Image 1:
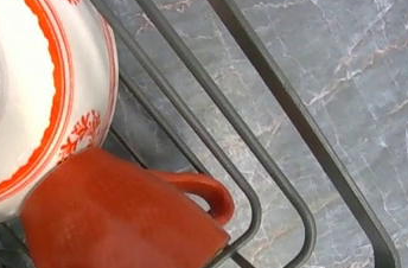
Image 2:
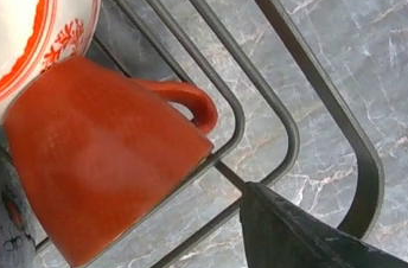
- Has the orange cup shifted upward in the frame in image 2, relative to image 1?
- yes
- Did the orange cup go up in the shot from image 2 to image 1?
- no
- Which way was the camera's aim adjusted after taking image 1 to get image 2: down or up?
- down
